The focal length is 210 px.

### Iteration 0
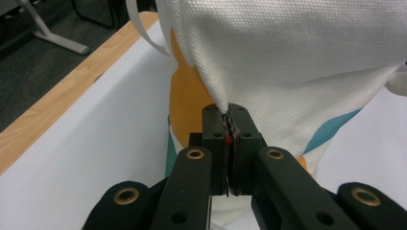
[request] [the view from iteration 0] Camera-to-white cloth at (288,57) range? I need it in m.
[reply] 0.118 metres.

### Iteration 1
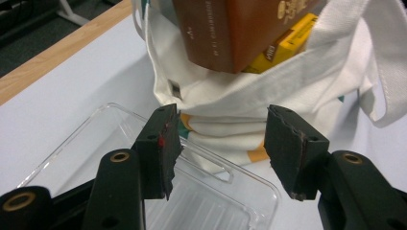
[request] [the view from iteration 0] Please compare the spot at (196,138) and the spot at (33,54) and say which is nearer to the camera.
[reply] The spot at (196,138).
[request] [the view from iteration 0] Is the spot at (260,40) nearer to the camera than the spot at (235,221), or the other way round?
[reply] The spot at (260,40).
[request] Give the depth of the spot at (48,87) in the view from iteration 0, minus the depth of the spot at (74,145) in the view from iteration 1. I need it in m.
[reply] 0.977 metres.
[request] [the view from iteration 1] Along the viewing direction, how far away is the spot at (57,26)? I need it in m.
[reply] 1.488 metres.
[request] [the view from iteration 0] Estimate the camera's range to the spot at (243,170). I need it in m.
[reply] 0.081 metres.
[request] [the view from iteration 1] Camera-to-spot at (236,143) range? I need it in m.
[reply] 0.205 metres.
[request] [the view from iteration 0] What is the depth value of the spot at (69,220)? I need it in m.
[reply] 0.243 metres.
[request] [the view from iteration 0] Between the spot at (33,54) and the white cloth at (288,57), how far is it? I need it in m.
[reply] 1.793 metres.
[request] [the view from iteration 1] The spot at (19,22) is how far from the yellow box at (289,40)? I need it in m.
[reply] 2.048 metres.
